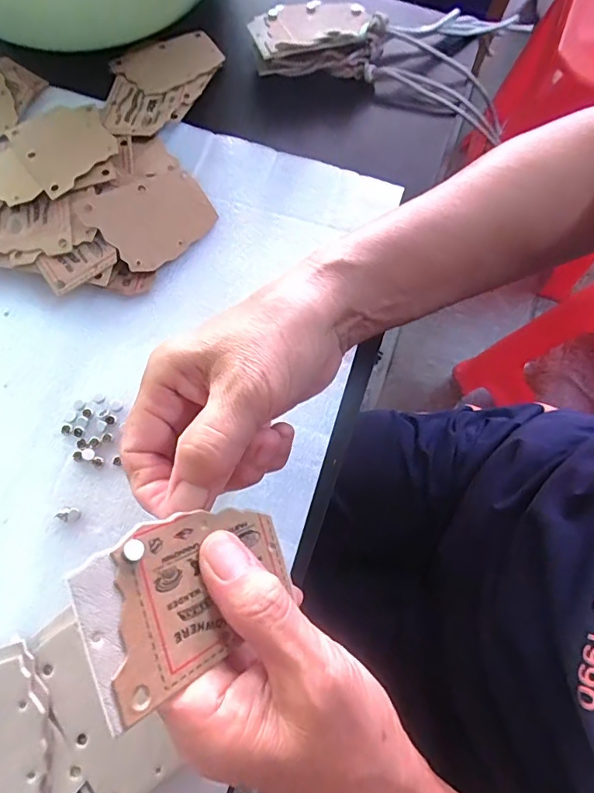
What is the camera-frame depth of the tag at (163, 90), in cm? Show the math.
Opposite edges: (102, 119), (219, 49)
Physical span across the line of sight ≈ 10.1 cm
Apparent span = √((219 − 102)² + (119 − 49)²) = 136 px
Focal length ≈ 470 px
Depth = focal length × physical span ÷ apparent span = 470 × 10.1 ÷ 136 = 34.9 cm
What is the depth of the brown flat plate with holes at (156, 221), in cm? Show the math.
Opposite edges: (107, 243), (199, 185)
Physical span across the line of sight ≈ 7.1 cm
Apparent span = √((199 − 107)² + (243 − 185)²) = 109 px
Depth = focal length × physical span ÷ apparent span = 470 × 7.1 ÷ 109 = 30.6 cm
